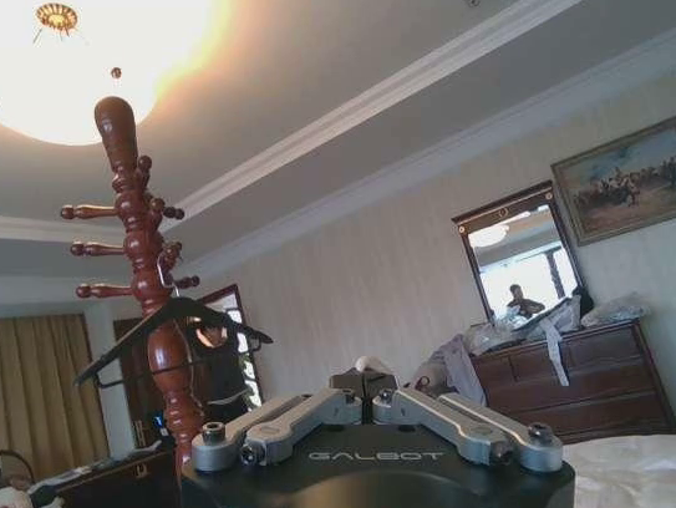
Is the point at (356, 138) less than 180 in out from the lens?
yes

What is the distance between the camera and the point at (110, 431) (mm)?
4910 mm

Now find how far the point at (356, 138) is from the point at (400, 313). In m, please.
1.488 m

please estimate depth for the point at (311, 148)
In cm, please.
333.6 cm

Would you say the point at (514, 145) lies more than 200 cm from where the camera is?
yes

